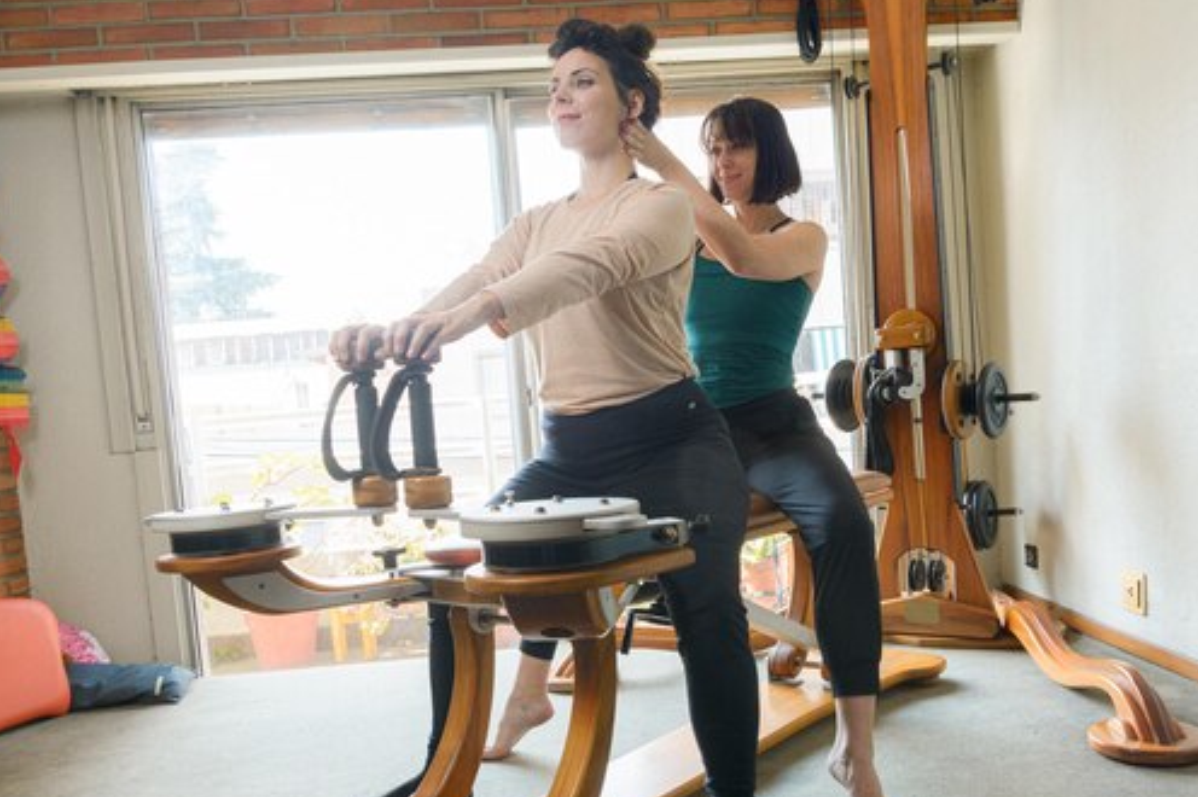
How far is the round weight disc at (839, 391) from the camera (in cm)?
329.5
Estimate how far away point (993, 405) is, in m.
3.094
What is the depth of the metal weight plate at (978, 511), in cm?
335.0
